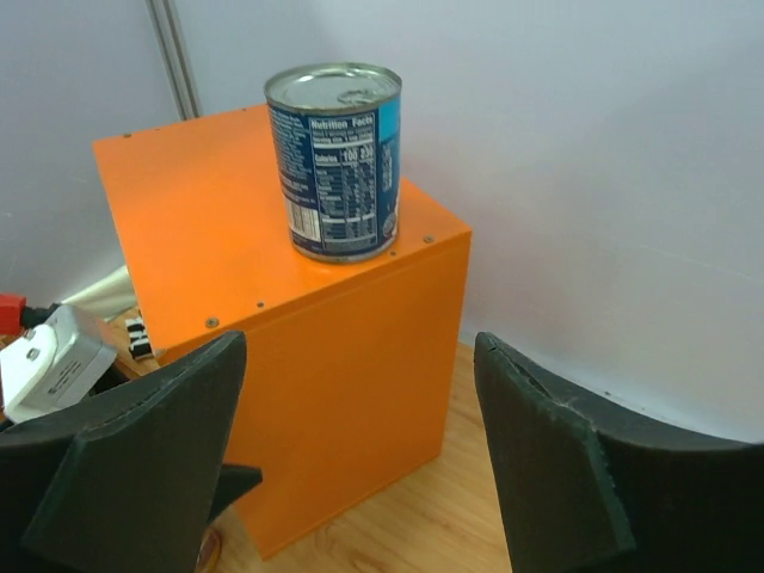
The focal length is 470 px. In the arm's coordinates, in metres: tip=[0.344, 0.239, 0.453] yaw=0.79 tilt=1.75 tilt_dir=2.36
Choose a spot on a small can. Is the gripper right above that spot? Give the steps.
Small can: at (336, 112)
Where the gripper would land: (365, 489)
Offset right in the picture ≈ -0.017 m
Offset up in the picture ≈ 0.156 m
Picture right, in the arm's axes = (cos(yaw), sin(yaw)) = (cos(0.79), sin(0.79)) = (0.704, 0.710)
Picture up, in the arm's axes = (-sin(yaw), cos(yaw)) = (-0.710, 0.704)
Move = offset right × picture right + offset up × picture up = -0.017 × (0.704, 0.710) + 0.156 × (-0.710, 0.704) = (-0.123, 0.098) m
Target = tip + move = (0.344, 0.239) + (-0.123, 0.098) = (0.221, 0.337) m
Distance to move = √((-0.123)² + 0.098²) = 0.157 m
Lined up (within 0.02 m)? 0.157 ≥ 0.02, so no
